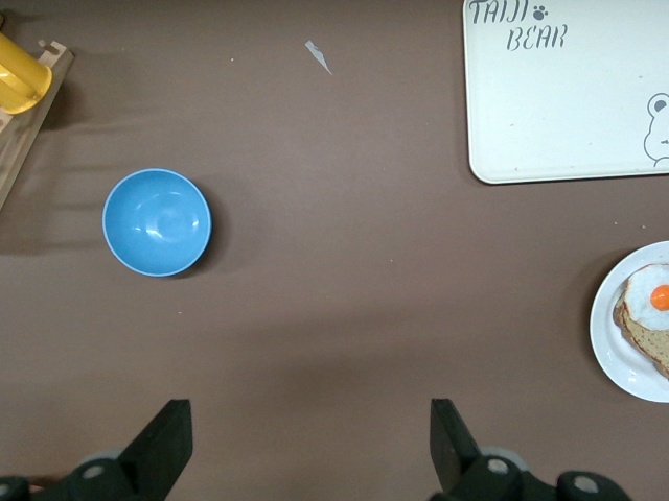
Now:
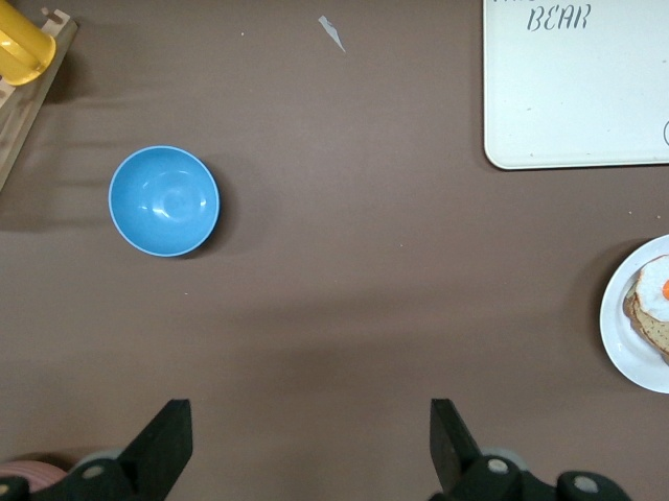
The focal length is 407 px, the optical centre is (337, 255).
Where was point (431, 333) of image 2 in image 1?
[423, 347]
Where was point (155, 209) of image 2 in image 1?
[148, 230]
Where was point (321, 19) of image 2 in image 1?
[307, 43]
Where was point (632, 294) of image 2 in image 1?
[621, 304]
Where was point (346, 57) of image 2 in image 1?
[332, 79]
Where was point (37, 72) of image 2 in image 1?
[33, 101]
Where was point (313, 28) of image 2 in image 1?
[299, 52]
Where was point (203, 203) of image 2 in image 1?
[195, 223]
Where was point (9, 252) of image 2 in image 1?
[6, 275]
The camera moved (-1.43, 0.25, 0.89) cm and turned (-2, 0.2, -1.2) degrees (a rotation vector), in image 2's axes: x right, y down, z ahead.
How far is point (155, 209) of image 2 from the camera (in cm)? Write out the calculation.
Match in image 1: (148, 230)
Lens distortion: small
Corrected for the turn = (148, 230) rotated by (2, -0.2, 1.2) degrees = (146, 212)
Shift in x = 146 − 155 = -9 px, too small to triangulate
Depth by eye ≈ 53.6 cm
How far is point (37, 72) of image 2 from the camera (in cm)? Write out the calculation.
Match in image 1: (33, 101)
Lens distortion: small
Corrected for the turn = (33, 101) rotated by (2, -0.2, 1.2) degrees = (30, 78)
Shift in x = 30 − 37 = -7 px, too small to triangulate
Depth by eye ≈ 46.5 cm
